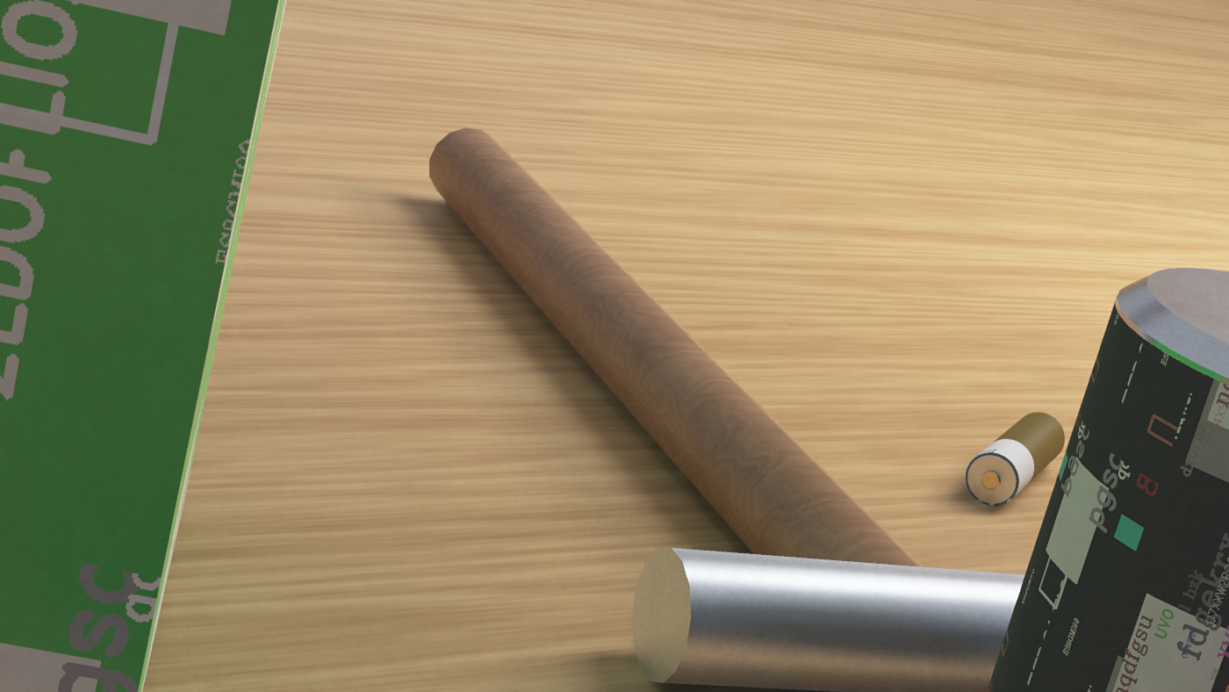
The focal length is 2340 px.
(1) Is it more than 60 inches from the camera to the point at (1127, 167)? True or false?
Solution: False.
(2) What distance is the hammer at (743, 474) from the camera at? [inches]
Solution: Approximately 20.9 inches.
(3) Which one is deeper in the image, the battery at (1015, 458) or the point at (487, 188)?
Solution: The point at (487, 188).
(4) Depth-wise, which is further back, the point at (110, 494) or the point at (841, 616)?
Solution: The point at (841, 616).
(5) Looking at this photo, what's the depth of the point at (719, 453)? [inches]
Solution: Approximately 21.4 inches.
